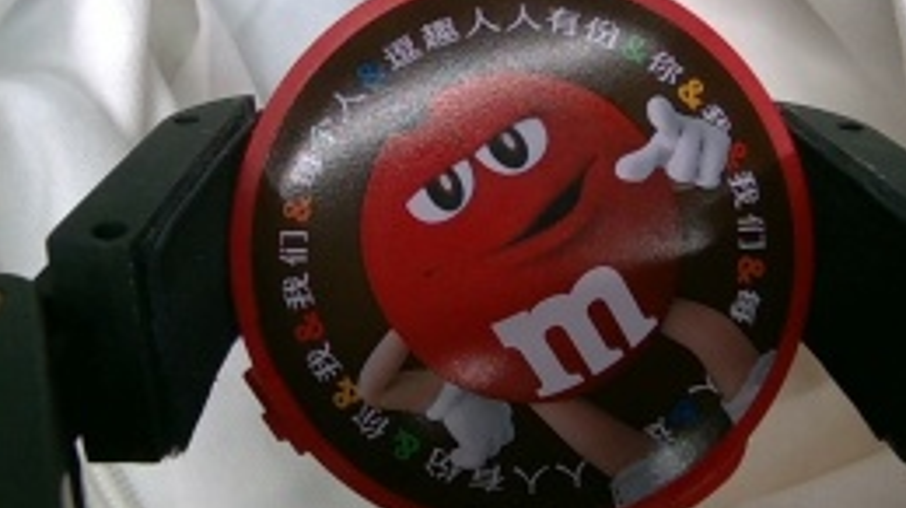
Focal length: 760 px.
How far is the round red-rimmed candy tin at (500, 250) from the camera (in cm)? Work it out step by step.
Real span ≈ 6.2 cm
Opposite edges: (236, 250), (809, 250)
Apparent span = 809 - 236 = 573 px
Distance from the camera = focal length × real span / apparent span = 760 × 6.2 / 573 = 8.2 cm
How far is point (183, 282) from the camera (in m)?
0.07
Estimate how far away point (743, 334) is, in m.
0.08
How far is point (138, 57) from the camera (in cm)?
16.8
